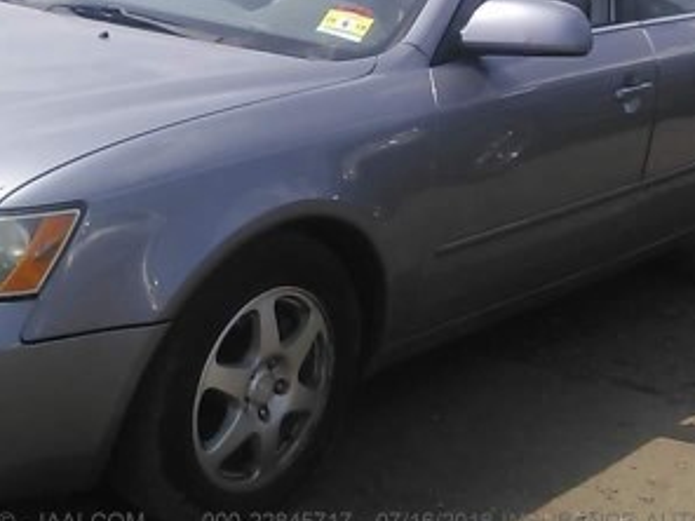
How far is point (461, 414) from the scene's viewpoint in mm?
4104

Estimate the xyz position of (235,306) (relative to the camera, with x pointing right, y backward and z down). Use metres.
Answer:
(-0.25, -3.02, 0.10)

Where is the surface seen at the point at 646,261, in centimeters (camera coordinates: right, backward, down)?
(103, -492, 0)

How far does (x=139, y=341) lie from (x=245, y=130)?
1.85 feet

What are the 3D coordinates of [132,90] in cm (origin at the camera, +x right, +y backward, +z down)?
(-49, -309, -39)

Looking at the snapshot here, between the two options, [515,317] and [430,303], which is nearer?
[430,303]

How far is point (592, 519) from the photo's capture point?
359cm

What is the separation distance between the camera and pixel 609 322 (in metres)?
5.02

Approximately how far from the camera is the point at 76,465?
281 centimetres

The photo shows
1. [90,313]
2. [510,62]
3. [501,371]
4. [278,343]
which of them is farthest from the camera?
[501,371]

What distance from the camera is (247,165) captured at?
2997mm

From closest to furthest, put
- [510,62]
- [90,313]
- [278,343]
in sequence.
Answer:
1. [90,313]
2. [278,343]
3. [510,62]

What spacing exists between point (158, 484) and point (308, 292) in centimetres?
58

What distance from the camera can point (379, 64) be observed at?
346 centimetres

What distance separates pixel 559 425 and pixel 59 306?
75.8 inches

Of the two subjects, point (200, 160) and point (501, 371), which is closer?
point (200, 160)

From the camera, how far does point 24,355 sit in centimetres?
260

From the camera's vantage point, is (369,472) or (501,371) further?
(501,371)

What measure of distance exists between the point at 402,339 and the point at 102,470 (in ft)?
3.36

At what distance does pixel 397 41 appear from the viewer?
355cm

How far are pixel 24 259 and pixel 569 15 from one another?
5.29 ft

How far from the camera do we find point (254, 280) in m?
3.06

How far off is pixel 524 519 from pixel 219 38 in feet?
4.75
